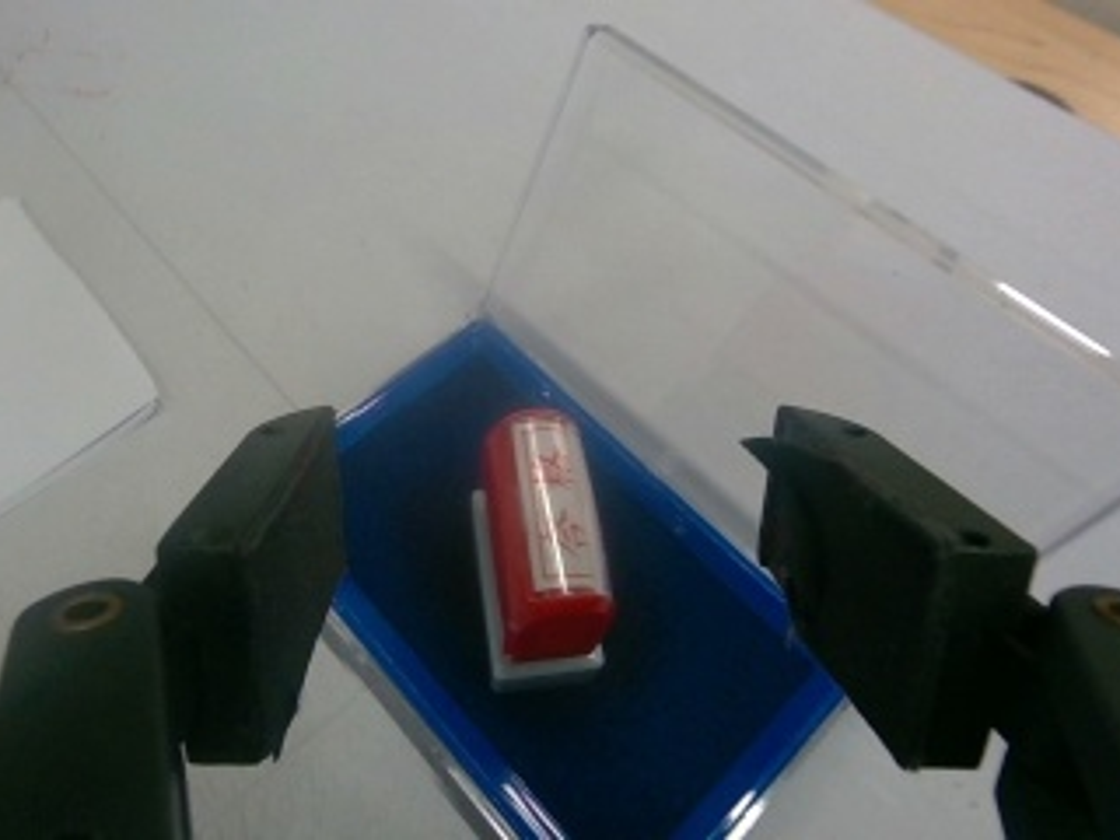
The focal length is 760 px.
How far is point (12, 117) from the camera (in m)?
0.283
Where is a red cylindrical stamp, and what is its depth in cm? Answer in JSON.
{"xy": [554, 603], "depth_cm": 13.1}
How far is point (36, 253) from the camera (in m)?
0.248
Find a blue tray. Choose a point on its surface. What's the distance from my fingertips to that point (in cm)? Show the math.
Where the fingertips would meet: at (545, 463), depth ≈ 11.2 cm
Blue tray: at (642, 754), depth ≈ 16.4 cm
Ahead = object depth - fingertip depth = 16.4 - 11.2 = 5.2 cm
Right of the fingertips ≈ 2.5 cm
Down from the fingertips ≈ 6.6 cm
Straight-line distance = √(ahead² + right² + down²) = √(5.2² + 2.5² + 6.6²) = 8.8 cm
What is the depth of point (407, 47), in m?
0.305
